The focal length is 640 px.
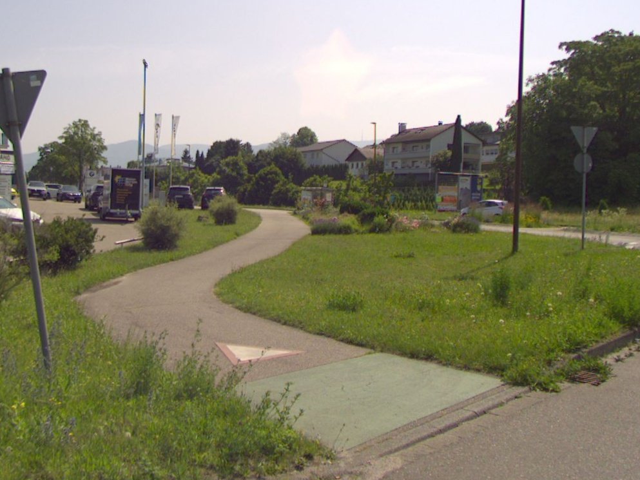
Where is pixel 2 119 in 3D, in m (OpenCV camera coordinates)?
(-2.27, -0.83, 4.24)

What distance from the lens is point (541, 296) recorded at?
9778mm

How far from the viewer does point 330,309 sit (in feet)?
29.4

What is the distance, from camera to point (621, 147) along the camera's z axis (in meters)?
86.7

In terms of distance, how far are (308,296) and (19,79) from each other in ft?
19.2

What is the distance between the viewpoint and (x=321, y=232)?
2538cm

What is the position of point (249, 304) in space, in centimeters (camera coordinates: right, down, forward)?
(-109, 95, 984)

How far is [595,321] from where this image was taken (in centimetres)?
738

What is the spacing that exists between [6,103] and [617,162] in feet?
278

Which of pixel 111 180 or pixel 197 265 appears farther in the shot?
pixel 111 180

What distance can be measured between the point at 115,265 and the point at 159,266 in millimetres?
1382

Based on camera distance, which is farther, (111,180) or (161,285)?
(111,180)

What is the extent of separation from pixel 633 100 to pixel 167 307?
282 ft

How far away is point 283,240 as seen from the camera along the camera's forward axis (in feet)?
75.0

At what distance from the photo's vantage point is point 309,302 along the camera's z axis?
9467 mm

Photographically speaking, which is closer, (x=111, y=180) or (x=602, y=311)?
(x=602, y=311)

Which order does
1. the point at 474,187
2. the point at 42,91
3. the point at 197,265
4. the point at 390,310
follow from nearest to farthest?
the point at 42,91, the point at 390,310, the point at 197,265, the point at 474,187

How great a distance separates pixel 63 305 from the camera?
8.88 m

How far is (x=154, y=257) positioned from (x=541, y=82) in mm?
77113

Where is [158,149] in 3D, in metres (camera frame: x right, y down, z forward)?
(-14.29, -7.73, 55.10)

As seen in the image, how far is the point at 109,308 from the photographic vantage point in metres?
9.66

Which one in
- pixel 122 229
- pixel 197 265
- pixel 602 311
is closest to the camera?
pixel 602 311

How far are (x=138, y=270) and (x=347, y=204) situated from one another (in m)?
21.0
